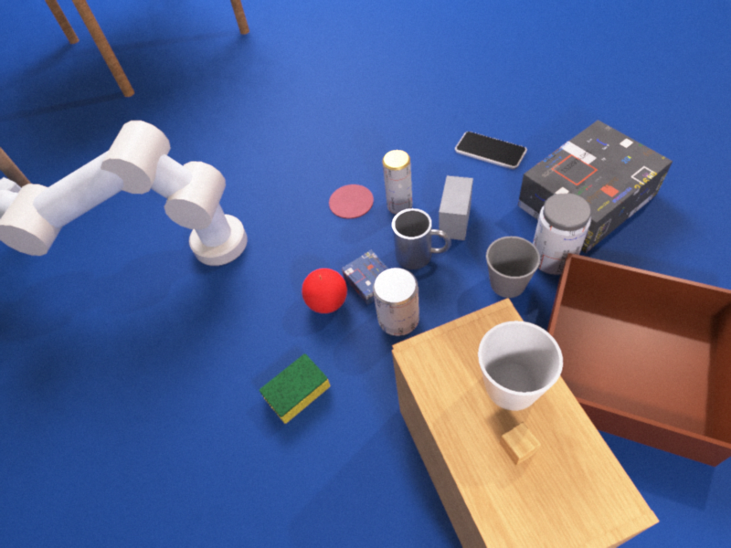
Find the depth of the bin near column 647, row 355. Answer in a sentence.
Relative to the camera, the bin near column 647, row 355 sits at a depth of 0.896 meters.
nearer the camera? the coaster near column 351, row 201 or the spot at column 185, row 118
Answer in a sentence.
Of the coaster near column 351, row 201 and the spot at column 185, row 118, the shallower in depth is the coaster near column 351, row 201.
How far are the block near column 455, row 206 and the box near column 364, row 274 from each other? Answer in a sentence.
A string stretched from the block near column 455, row 206 to the box near column 364, row 274 would measure 0.214 meters.
How far is the box near column 364, row 274 from where the picture was taken? Answer in a sentence.
Relative to the camera, the box near column 364, row 274 sits at a depth of 1.017 meters.
How far does the bin near column 647, row 355 sit from the coaster near column 351, row 201? Answer in a sentence.
The coaster near column 351, row 201 and the bin near column 647, row 355 are 0.629 meters apart.
